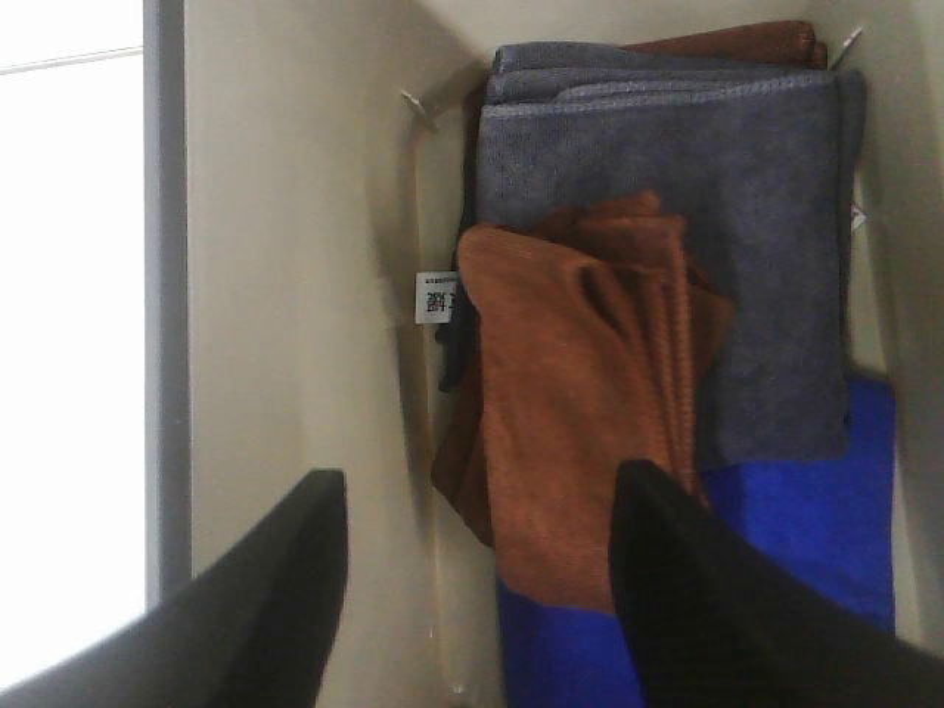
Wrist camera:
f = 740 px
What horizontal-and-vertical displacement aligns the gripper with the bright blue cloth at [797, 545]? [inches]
Adjust 5.4 inches to the right and 4.8 inches down.
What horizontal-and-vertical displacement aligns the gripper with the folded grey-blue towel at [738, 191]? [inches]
Adjust 4.6 inches to the right and 0.6 inches up.
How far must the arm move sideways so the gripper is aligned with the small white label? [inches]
0.6 inches to the left.
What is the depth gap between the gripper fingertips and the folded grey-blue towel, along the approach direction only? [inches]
That'd be 8.3 inches.
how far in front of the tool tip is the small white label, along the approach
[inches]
Looks like 9.6 inches.
